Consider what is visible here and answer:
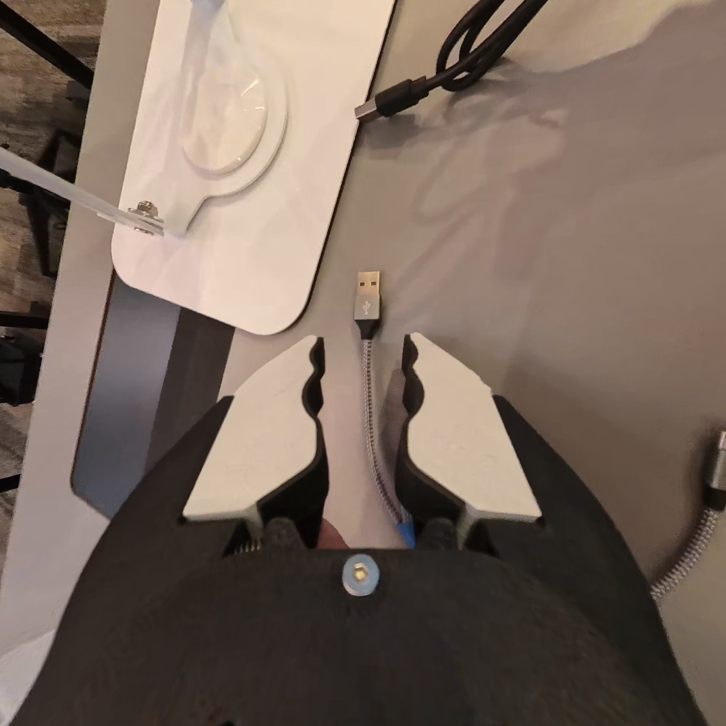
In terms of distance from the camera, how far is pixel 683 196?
121 millimetres

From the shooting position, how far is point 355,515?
16.9 centimetres

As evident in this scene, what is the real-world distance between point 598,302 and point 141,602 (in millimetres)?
172

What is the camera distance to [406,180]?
0.512 ft

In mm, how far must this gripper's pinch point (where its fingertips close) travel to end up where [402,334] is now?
26

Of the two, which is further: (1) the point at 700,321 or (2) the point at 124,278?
(2) the point at 124,278

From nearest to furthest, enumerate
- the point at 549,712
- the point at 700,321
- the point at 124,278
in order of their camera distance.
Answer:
the point at 549,712 < the point at 700,321 < the point at 124,278

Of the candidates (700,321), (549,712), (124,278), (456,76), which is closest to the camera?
(549,712)

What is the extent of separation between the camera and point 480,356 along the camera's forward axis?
5.78 inches

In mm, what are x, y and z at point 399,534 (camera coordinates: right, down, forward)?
(19, 91, 161)

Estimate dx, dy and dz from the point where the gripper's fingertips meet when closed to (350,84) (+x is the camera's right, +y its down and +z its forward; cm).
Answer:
(-0.7, -13.6, 1.8)

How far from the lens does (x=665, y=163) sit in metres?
0.122

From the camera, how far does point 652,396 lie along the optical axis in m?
0.126

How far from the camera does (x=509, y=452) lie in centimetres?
7.4

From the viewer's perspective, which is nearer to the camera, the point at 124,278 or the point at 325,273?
the point at 325,273

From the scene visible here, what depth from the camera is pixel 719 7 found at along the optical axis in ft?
0.380

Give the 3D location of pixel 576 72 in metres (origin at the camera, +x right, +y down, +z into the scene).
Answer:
(0.092, -0.125, 0.131)

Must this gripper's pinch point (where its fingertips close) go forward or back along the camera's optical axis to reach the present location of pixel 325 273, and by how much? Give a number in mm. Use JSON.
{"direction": "forward", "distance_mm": 29}

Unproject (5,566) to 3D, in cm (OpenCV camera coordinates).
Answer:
(-33.1, 18.9, 28.2)

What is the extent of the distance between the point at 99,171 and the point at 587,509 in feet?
1.126

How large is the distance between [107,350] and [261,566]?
0.257m

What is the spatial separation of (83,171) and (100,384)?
0.541 ft

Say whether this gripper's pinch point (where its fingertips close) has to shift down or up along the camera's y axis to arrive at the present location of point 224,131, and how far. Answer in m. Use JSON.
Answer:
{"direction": "up", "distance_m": 0.125}

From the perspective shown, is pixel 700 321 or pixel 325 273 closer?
pixel 700 321

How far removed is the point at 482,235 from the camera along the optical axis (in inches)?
5.72

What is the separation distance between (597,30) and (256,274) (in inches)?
7.56

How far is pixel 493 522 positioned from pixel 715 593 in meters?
0.141
